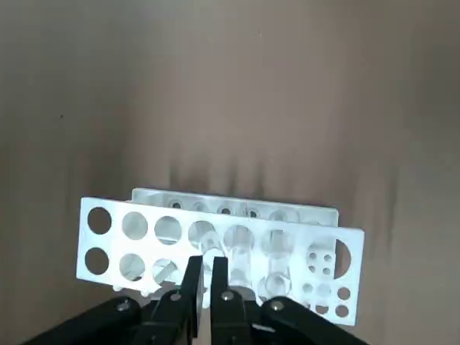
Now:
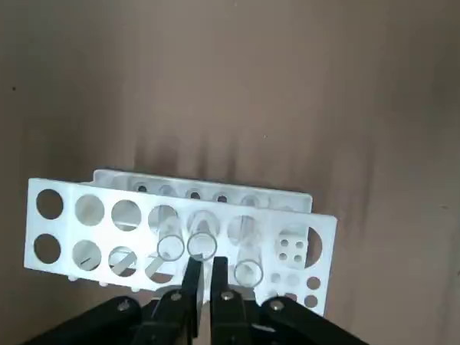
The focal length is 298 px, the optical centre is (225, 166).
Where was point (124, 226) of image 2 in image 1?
[166, 240]
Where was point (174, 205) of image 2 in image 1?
[211, 220]
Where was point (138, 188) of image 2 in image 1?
[172, 205]
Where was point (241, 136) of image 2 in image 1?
[268, 154]
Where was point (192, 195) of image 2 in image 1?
[223, 211]
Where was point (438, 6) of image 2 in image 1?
[455, 26]
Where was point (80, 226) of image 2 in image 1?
[126, 240]
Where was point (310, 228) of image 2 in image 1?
[337, 241]
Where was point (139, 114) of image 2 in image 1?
[173, 137]
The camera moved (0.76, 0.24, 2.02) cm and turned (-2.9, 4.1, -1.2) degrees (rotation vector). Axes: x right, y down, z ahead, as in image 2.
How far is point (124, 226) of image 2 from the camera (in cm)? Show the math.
Same point in image 1: (166, 240)
Lens distortion: small
With the camera's turn undone = (166, 240) rotated by (2.9, -4.1, 1.2) degrees = (143, 224)
Disparity in x = 143 − 124 = 19 px
Pixels from centre = 143 − 225 = -82 px
Depth = (focal length × move right − pixels from centre × move ahead) / disparity = (298 × 0.76 − (-82) × 2.02) / 19 = (226.48 − (-165.64)) / 19 = 392.12 / 19 = 20.6 cm
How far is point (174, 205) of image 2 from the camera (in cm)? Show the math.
Same point in image 1: (211, 220)
Lens distortion: small
With the camera's turn undone = (211, 220) rotated by (2.9, -4.1, 1.2) degrees = (189, 204)
Disparity in x = 189 − 174 = 15 px
Pixels from centre = 189 − 225 = -36 px
Depth = (focal length × move right − pixels from centre × move ahead) / disparity = (298 × 0.76 − (-36) × 2.02) / 15 = (226.48 − (-72.72)) / 15 = 299.2 / 15 = 19.9 cm
